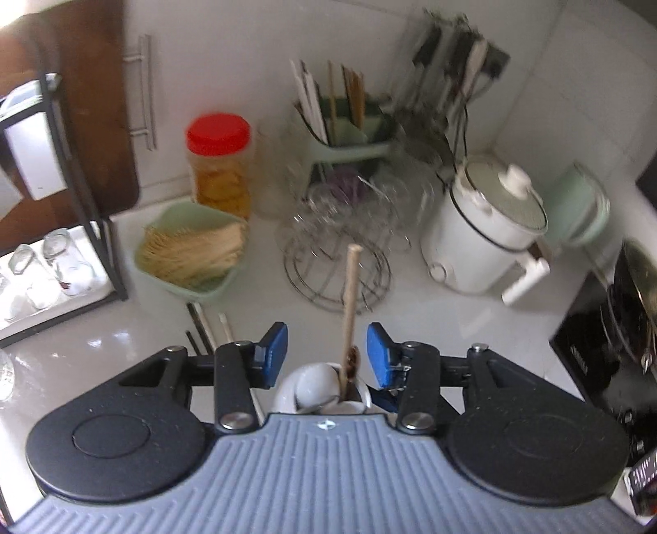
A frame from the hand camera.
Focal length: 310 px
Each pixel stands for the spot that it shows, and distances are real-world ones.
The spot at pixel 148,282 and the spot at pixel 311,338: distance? Around 24.3 centimetres
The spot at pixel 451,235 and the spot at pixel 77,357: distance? Around 56.7 centimetres
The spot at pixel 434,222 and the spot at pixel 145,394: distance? Around 50.3 centimetres
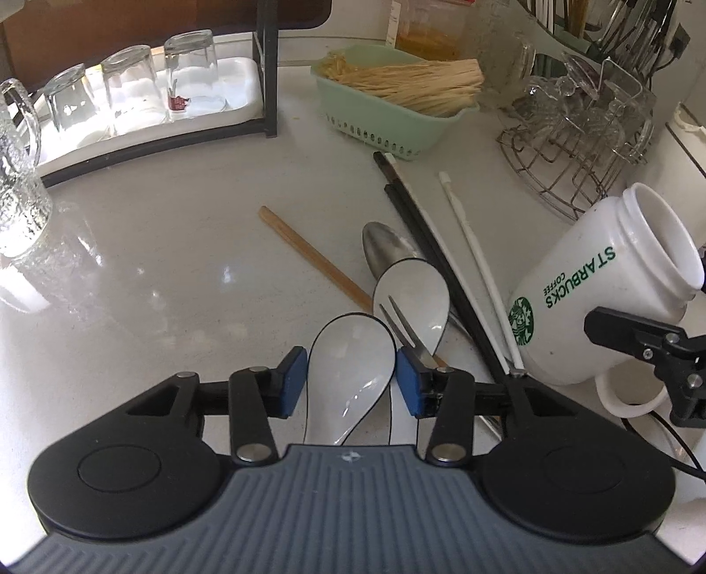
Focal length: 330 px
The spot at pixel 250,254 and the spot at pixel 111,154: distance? Around 18.1 centimetres
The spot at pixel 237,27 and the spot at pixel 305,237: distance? Around 22.8 centimetres
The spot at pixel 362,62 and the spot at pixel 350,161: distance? Around 12.1 centimetres
